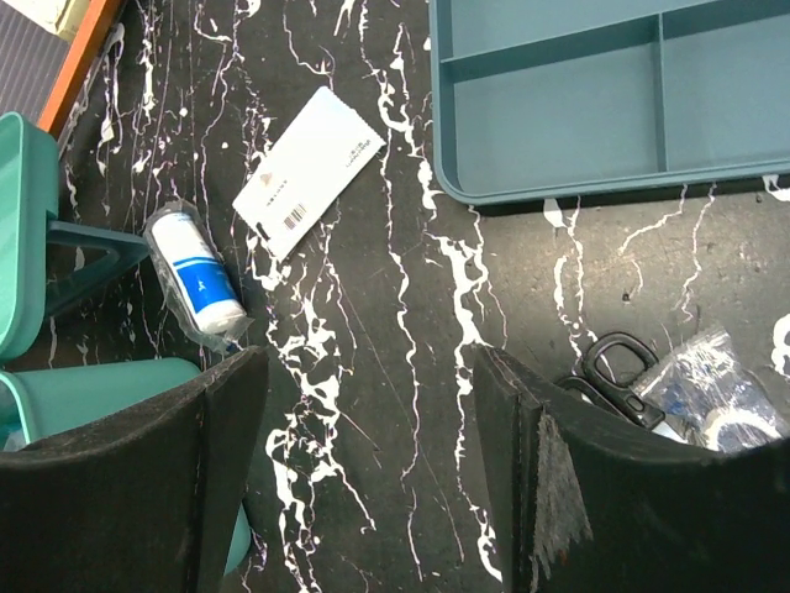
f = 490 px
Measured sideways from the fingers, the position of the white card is 3.1 cm left.
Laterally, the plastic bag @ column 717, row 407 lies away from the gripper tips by 15.1 cm right.
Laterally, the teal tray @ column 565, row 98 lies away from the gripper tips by 10.0 cm right.
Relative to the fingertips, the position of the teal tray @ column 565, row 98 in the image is higher.
